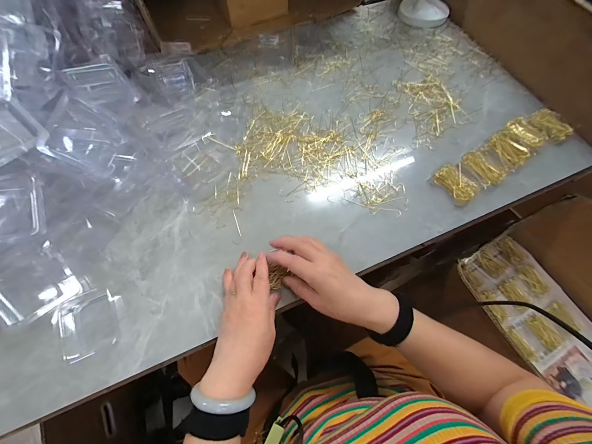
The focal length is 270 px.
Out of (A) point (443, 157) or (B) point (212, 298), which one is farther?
(A) point (443, 157)

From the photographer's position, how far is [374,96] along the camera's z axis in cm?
56.0

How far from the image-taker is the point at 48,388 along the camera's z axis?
32.7cm

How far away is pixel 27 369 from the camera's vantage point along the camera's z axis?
1.111 feet

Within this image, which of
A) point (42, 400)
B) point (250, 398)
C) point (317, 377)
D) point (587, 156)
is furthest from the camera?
point (587, 156)

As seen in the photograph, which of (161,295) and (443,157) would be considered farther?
(443,157)

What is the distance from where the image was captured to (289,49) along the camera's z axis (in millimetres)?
587

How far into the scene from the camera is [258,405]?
0.487 metres

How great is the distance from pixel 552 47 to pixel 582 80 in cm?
10.7

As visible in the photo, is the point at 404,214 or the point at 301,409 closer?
the point at 301,409

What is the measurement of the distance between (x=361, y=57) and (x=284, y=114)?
261 millimetres

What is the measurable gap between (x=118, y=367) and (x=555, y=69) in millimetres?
910

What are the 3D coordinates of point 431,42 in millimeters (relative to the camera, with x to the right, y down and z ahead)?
(331, -438, 655)

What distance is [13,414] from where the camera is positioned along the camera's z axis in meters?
0.316

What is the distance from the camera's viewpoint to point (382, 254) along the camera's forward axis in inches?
16.31

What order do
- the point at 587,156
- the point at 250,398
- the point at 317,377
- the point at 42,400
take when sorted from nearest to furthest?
1. the point at 250,398
2. the point at 42,400
3. the point at 317,377
4. the point at 587,156

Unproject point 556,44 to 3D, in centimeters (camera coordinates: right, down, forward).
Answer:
(49.4, -33.6, 50.7)

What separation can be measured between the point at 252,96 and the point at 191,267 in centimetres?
35.6

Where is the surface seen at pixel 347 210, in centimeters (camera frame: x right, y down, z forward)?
(8.5, -1.9, 44.0)

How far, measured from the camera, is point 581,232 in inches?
22.50

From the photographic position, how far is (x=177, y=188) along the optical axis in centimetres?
44.3

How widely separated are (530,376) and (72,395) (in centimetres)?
54.7

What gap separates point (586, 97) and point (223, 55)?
0.713 metres
